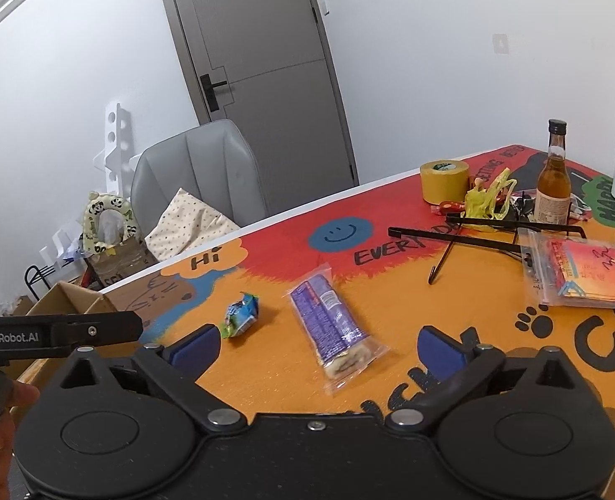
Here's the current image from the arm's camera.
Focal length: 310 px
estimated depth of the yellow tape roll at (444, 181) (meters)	0.423
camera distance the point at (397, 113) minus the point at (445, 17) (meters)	0.574
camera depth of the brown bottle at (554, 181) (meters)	0.293
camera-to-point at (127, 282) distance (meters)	0.506
